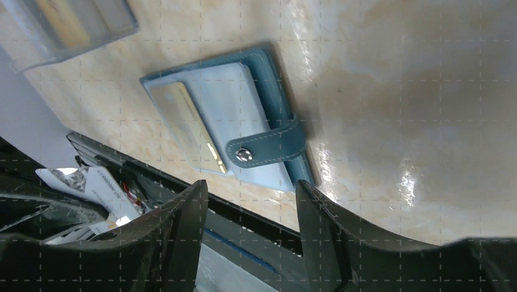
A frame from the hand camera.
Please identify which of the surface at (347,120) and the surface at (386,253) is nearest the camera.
the surface at (386,253)
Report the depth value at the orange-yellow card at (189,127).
0.221m
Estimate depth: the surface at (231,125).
0.182m
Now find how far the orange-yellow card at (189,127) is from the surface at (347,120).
0.135m
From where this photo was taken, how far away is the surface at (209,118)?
0.195m
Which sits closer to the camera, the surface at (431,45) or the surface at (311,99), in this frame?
the surface at (431,45)
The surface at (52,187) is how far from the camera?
0.176m
